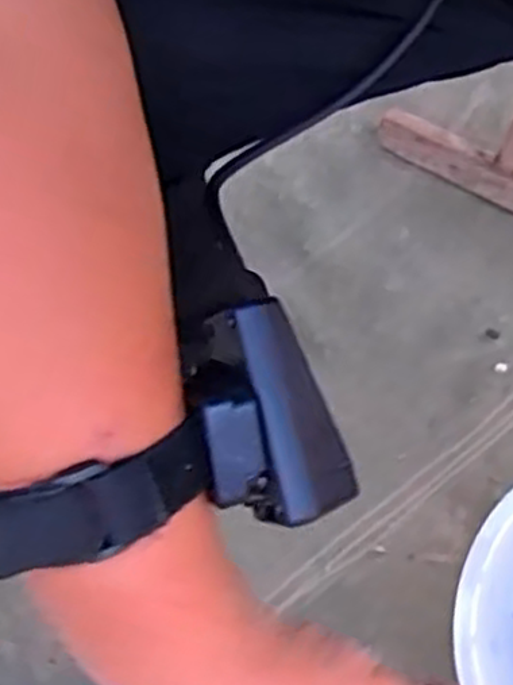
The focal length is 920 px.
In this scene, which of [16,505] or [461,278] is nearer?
[16,505]

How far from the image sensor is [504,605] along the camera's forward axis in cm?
66.7

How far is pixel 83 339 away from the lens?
23.8 cm

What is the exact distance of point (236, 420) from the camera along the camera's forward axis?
0.271 meters

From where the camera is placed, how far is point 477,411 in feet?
2.310

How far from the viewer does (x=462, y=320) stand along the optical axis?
71.8cm

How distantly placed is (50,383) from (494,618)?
52.0cm

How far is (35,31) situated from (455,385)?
1.791ft

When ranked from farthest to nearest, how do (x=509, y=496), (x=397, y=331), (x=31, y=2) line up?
(x=397, y=331)
(x=509, y=496)
(x=31, y=2)

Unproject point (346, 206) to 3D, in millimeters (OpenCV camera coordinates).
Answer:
(73, -110, 737)

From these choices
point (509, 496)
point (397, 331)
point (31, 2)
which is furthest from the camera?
point (397, 331)

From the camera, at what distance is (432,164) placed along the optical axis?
742 mm

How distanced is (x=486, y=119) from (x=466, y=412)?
245 millimetres

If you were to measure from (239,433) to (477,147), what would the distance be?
0.542 metres

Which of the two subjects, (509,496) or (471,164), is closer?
(509,496)

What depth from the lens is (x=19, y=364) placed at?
0.234m

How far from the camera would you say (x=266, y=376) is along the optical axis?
0.912ft

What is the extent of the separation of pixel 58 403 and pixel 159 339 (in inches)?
1.40

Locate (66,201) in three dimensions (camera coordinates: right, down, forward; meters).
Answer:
(-0.046, -0.035, 0.230)

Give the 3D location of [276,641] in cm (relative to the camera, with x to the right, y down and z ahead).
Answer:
(0.7, 9.1, 28.6)

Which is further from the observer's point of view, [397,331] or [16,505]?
[397,331]

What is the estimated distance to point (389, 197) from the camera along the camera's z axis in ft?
2.425
